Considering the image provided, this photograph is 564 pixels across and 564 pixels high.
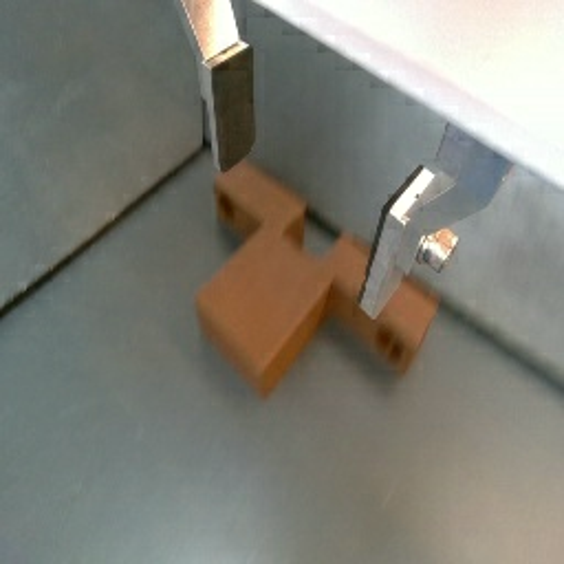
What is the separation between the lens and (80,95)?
277 mm

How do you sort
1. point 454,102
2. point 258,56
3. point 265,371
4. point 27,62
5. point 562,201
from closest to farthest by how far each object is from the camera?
point 454,102, point 265,371, point 562,201, point 27,62, point 258,56

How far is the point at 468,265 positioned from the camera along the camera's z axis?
0.240 m

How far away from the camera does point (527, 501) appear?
188 millimetres

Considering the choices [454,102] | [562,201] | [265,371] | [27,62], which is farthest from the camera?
[27,62]

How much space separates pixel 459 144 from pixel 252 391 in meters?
0.163

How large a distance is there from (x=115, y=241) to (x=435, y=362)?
25.5cm

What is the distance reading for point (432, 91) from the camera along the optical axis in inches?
2.65

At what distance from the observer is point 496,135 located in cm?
6.3

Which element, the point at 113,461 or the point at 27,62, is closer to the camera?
the point at 113,461

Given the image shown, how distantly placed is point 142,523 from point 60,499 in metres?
0.048

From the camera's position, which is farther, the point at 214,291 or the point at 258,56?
the point at 258,56

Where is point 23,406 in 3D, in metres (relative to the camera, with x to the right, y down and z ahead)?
(-0.157, 0.057, 0.213)

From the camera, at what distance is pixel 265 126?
317 millimetres

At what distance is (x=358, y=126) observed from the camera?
277mm

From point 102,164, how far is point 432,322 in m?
0.277

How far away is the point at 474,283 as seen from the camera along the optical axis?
0.239m

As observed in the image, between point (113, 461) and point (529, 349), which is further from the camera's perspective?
point (529, 349)

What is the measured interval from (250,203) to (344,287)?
0.089m

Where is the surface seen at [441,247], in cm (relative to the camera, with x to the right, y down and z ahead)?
(5.6, -0.9, 11.5)

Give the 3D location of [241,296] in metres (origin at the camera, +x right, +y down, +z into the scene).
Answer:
(-0.022, 0.006, 0.218)

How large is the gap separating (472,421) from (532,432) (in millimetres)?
35

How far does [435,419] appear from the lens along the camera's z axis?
0.211 meters
